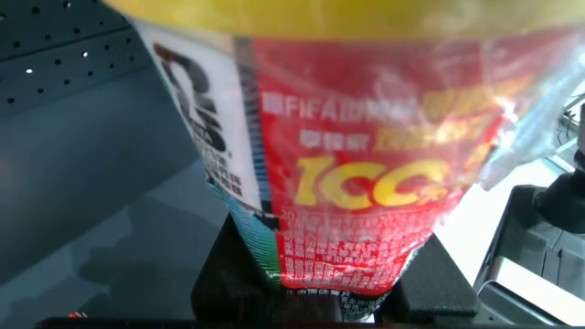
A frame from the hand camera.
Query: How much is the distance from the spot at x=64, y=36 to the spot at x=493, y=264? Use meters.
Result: 0.577 m
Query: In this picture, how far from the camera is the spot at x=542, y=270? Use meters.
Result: 0.417 m
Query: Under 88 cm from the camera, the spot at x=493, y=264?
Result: Yes
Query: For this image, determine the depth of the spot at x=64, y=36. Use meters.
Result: 0.271 m
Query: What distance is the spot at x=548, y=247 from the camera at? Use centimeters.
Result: 44.0 cm
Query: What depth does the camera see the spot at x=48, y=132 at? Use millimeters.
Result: 280 mm
